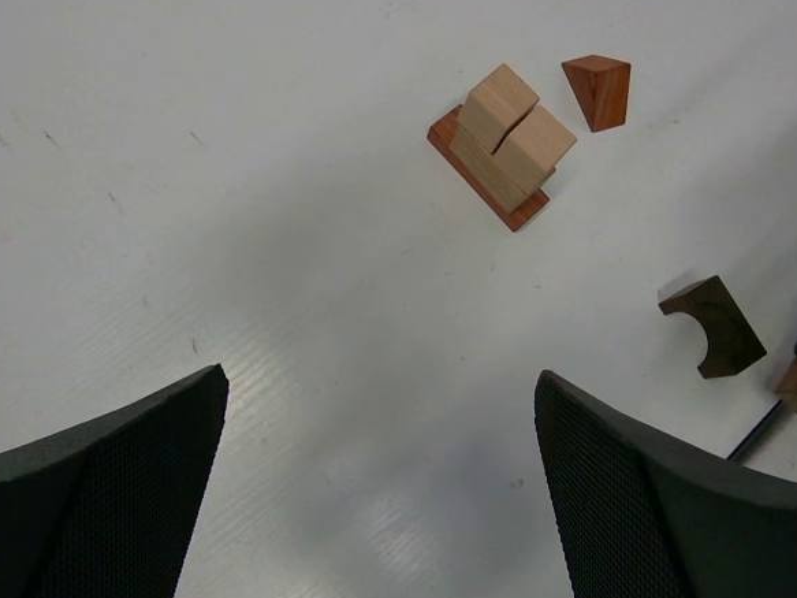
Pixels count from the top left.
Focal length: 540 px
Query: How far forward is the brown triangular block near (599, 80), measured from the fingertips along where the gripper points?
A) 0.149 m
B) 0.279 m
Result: B) 0.279 m
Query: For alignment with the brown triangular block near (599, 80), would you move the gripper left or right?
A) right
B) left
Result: A) right
